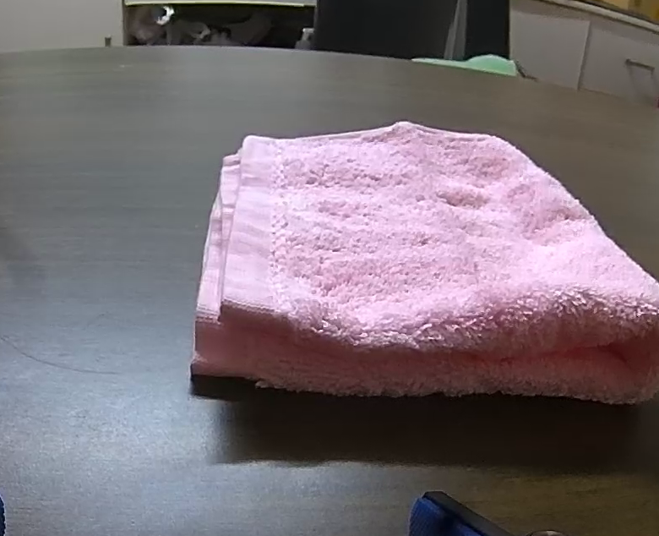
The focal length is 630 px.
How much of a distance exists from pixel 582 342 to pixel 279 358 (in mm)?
96

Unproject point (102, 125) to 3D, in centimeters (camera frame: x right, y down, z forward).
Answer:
(-14.0, -9.4, 37.6)

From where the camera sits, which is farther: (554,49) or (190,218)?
(554,49)

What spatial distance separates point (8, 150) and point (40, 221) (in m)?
0.105

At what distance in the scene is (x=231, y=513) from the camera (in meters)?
0.147

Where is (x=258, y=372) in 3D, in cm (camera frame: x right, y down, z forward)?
(-2.0, 3.0, 18.2)

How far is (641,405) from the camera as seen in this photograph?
0.207 metres

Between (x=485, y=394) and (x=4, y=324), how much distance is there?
165 millimetres

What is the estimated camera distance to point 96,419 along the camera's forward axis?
0.167 metres

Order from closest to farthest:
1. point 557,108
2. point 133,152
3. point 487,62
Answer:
point 133,152 < point 557,108 < point 487,62

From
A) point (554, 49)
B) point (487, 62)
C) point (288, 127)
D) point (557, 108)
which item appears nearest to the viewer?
point (288, 127)

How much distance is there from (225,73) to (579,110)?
1.111ft

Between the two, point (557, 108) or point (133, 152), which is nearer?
point (133, 152)

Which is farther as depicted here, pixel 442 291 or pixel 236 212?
pixel 236 212

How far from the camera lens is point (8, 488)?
140 mm

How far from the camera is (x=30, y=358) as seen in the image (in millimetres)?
185

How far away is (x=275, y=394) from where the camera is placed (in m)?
0.188

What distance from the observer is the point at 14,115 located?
391 mm

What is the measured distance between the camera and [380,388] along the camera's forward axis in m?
0.186

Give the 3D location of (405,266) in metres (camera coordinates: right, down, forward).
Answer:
(0.026, -0.001, 0.218)

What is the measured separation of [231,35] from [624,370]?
5.518 ft

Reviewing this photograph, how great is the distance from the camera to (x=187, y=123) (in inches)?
15.29
